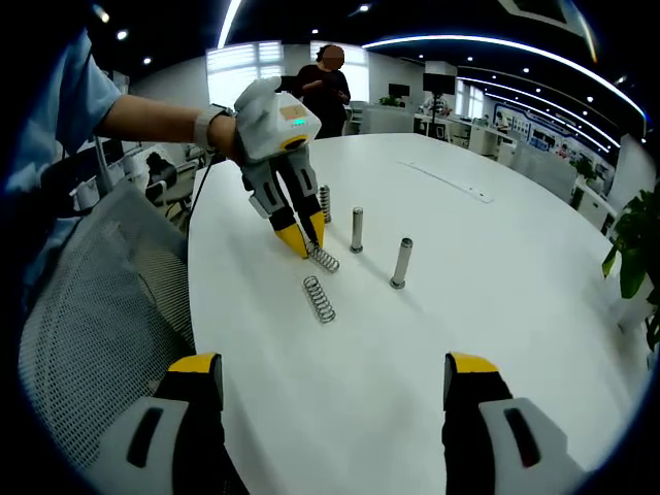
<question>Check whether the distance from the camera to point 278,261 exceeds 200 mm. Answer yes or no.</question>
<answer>yes</answer>
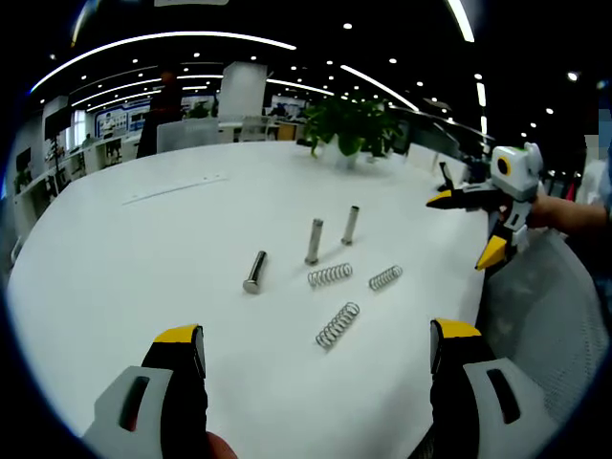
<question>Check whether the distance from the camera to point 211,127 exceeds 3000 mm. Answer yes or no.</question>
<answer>no</answer>
